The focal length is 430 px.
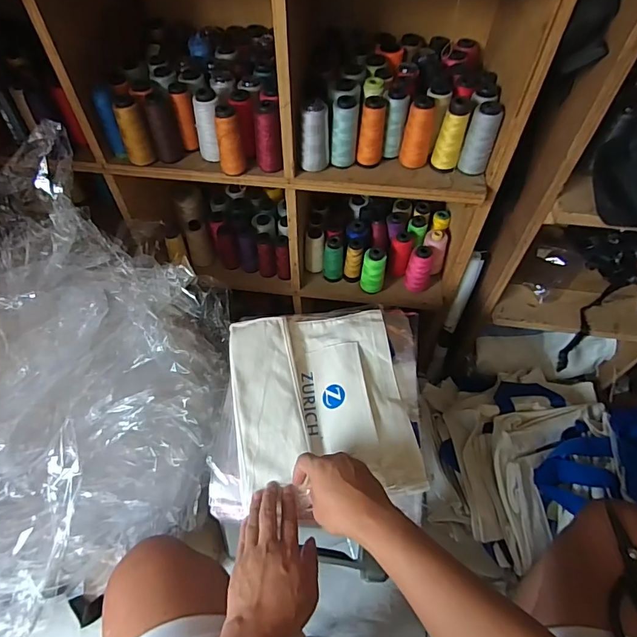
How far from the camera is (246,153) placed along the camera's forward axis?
0.718 meters

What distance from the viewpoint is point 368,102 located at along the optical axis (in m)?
0.657

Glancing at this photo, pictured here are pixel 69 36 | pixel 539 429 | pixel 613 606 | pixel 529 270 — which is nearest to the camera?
pixel 613 606

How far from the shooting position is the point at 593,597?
48.5 cm

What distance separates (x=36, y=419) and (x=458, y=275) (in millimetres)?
804

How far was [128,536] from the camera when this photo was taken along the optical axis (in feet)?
2.204

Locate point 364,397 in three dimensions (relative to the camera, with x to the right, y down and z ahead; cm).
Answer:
(6.6, 11.2, 63.6)

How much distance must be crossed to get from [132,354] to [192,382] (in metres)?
0.120

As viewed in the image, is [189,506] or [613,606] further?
[189,506]

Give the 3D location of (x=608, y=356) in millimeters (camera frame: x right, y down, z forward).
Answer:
(682, 85, 1058)

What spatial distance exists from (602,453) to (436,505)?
1.073ft

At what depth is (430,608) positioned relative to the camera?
1.287 feet

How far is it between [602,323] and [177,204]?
0.983m

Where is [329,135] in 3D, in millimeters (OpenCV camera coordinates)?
(18, -303, 692)

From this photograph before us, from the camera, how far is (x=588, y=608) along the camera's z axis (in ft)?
1.583

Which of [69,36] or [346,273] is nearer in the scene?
[69,36]

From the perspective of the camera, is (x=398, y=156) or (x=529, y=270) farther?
(x=529, y=270)

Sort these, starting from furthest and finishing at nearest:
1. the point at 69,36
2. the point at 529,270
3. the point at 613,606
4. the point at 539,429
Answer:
1. the point at 529,270
2. the point at 539,429
3. the point at 69,36
4. the point at 613,606

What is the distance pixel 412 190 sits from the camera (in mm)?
722

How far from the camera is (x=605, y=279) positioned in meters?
0.996

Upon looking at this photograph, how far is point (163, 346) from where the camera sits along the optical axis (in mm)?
702

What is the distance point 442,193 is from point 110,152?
0.585m

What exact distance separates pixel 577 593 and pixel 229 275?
82.7 centimetres
